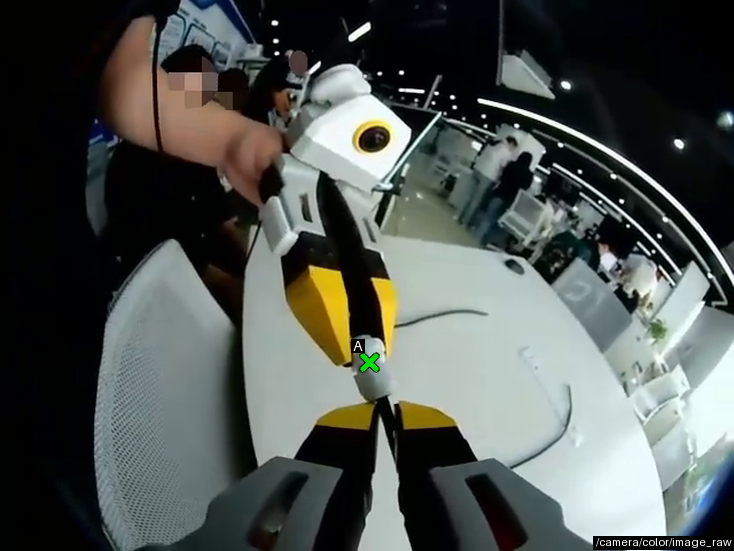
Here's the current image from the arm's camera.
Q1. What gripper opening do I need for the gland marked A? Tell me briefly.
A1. 0.016m

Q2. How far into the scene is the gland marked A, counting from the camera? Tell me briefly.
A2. About 0.113m from the camera.

